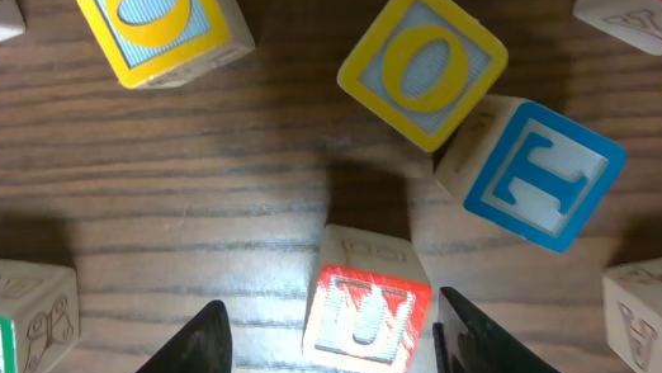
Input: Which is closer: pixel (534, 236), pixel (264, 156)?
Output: Pixel (534, 236).
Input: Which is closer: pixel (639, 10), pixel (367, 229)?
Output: Pixel (639, 10).
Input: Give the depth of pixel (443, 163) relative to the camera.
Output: Approximately 127mm.
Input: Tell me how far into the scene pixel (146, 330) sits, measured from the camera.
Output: Approximately 147mm.
